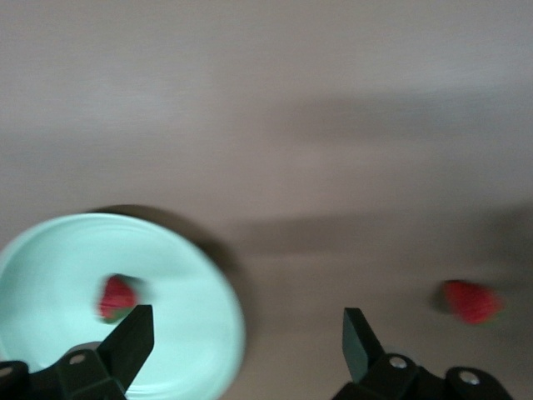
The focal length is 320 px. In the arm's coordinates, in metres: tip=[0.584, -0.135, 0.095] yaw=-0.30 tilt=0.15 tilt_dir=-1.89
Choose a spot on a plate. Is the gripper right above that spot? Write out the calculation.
Plate: at (191, 283)
Spot straight below the gripper: (256, 250)
Gap right in the picture ≈ -0.054 m
Gap up in the picture ≈ -0.026 m
Picture right, in the arm's axes = (cos(yaw), sin(yaw)) = (cos(-0.30), sin(-0.30)) = (0.955, -0.296)
Picture up, in the arm's axes = (-sin(yaw), cos(yaw)) = (0.296, 0.955)
Move = gap right × picture right + gap up × picture up = -0.054 × (0.955, -0.296) + (-0.026) × (0.296, 0.955) = (-0.059, -0.009) m
Goal = tip + move = (0.584, -0.135) + (-0.059, -0.009) = (0.525, -0.144) m
Distance to move = √((-0.059)² + (-0.009)²) = 0.060 m
Lined up (within 0.02 m)? 0.060 ≥ 0.02, so no
